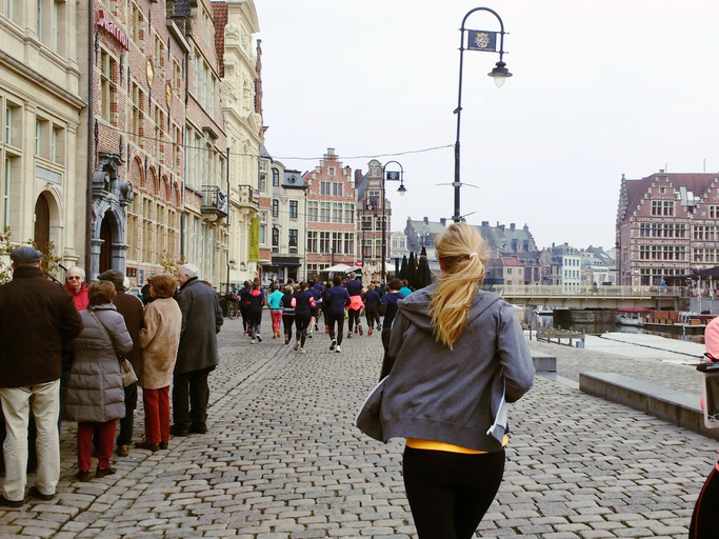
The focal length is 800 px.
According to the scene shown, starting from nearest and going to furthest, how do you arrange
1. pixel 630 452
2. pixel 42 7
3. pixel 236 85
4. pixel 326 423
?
pixel 630 452, pixel 326 423, pixel 42 7, pixel 236 85

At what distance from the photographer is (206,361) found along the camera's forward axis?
804cm

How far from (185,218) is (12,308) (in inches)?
1084

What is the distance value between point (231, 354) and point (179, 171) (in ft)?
50.2

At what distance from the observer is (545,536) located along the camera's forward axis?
4.64 meters

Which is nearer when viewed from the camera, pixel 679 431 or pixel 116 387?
pixel 116 387

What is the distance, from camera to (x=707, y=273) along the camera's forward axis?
2507 inches

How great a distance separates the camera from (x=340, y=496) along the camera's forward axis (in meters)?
5.57

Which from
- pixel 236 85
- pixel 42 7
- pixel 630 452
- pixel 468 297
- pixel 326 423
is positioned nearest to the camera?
pixel 468 297

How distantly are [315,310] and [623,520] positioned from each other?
17.6 m

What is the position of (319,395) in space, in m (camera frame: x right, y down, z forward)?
(-0.54, 1.71, 10.83)

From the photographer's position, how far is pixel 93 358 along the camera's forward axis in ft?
19.9

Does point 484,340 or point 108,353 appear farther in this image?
point 108,353

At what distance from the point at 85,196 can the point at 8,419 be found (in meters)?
14.4

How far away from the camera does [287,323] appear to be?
1977 centimetres

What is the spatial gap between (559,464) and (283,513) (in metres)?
2.57

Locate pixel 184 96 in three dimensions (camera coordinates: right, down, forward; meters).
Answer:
(-6.96, -6.90, 31.62)

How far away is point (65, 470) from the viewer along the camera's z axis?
6314mm

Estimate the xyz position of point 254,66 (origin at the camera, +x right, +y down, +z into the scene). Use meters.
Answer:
(-6.66, -12.81, 50.27)

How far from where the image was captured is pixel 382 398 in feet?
9.85

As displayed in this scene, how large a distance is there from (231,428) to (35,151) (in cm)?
1055

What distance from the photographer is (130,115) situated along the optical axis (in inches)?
907

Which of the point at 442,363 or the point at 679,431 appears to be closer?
the point at 442,363
